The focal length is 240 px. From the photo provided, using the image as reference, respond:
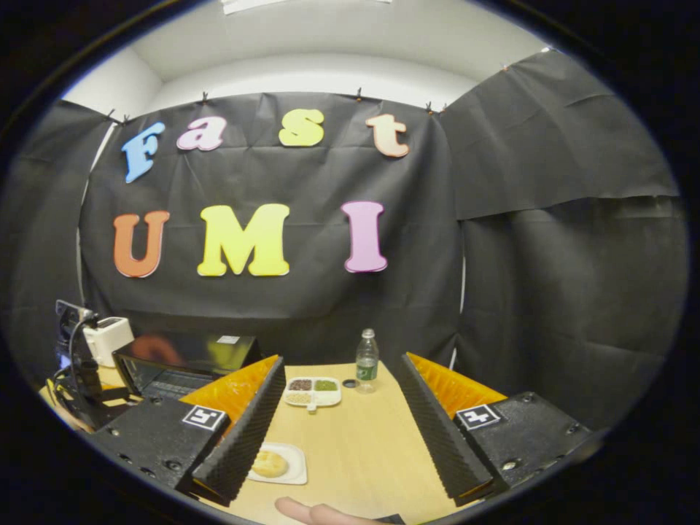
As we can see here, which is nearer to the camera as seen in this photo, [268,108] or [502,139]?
[502,139]

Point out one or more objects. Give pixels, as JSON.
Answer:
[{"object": "small white plate", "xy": [294, 475]}]

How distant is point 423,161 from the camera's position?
983mm

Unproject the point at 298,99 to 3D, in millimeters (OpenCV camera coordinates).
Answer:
(-247, -951, 892)

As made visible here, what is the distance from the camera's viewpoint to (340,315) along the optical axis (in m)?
0.858

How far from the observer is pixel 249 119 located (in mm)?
835

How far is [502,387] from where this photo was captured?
0.608m

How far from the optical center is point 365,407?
50.2cm

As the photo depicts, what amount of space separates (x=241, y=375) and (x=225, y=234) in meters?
0.823

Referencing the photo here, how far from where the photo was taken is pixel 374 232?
0.906 metres

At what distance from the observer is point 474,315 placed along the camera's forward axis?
847 mm

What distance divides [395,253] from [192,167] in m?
0.977

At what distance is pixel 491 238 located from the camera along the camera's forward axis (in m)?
0.781

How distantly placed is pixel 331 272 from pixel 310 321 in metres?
0.221

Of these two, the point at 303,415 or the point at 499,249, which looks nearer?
the point at 303,415

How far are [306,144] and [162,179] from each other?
0.669 meters

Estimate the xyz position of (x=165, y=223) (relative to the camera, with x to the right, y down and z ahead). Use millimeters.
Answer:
(-748, -188, 717)

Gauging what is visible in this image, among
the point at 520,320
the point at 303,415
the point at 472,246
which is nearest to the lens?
the point at 303,415
